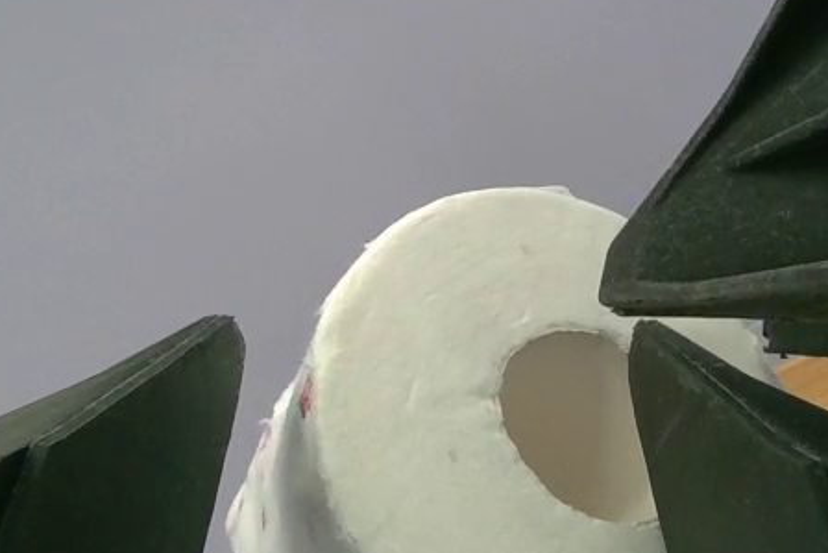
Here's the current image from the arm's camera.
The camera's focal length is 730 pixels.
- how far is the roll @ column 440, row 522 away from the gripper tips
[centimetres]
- 4.4 centimetres
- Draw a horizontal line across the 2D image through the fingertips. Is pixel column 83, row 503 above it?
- no
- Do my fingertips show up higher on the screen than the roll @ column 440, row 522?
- yes
